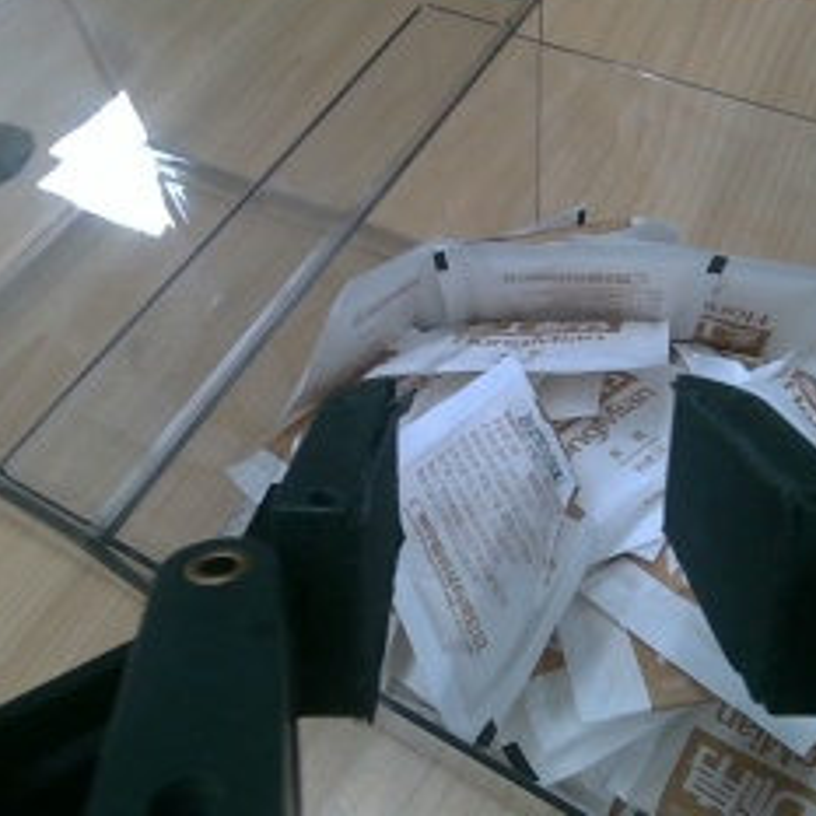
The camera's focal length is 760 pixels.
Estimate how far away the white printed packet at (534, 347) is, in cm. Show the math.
Physical size ≈ 7.0 cm
Endpoints: (397, 350), (666, 345)
Size in pixels = √((666 - 397)² + (350 - 345)²) = 269 px
Distance = focal length × physical size / size in pixels = 760 × 7.0 / 269 = 19.8 cm
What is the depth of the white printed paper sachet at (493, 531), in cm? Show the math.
Physical size ≈ 7.2 cm
Endpoints: (493, 369), (493, 719)
Size in pixels = 719 - 369 = 350 px
Distance = focal length × physical size / size in pixels = 760 × 7.2 / 350 = 15.6 cm
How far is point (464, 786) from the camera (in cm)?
18.9
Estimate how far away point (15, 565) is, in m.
0.230
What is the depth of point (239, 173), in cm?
31.2
